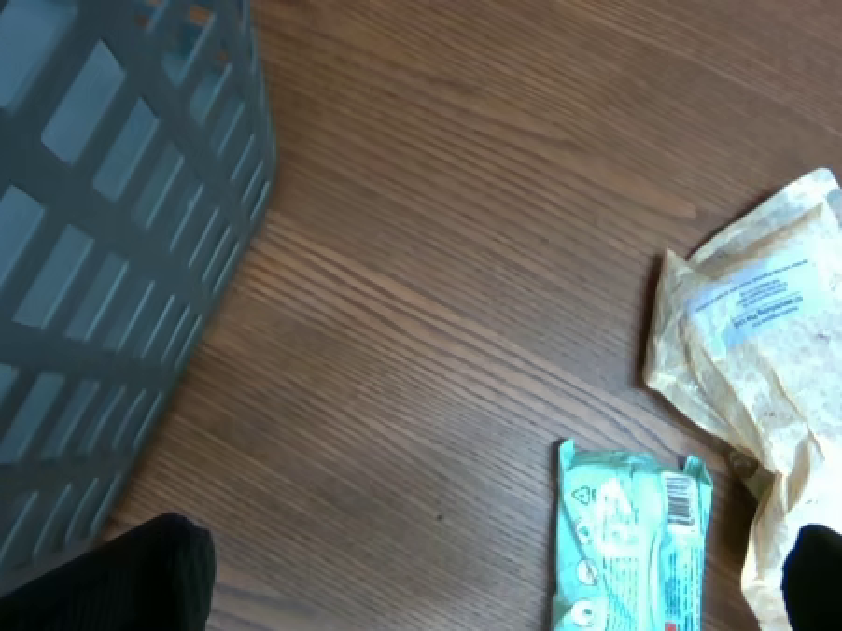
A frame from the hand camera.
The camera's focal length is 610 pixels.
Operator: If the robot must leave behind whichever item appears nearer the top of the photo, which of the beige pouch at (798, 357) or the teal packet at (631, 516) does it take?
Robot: the teal packet
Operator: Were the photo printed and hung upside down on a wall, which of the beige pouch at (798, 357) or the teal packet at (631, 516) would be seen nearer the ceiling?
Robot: the teal packet
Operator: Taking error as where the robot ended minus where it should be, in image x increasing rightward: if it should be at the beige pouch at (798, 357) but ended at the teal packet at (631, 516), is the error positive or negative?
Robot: negative
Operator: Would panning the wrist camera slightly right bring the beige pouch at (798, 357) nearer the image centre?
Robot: yes
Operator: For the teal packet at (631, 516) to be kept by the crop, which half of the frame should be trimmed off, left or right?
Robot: left
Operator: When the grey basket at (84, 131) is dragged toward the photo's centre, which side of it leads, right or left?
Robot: right
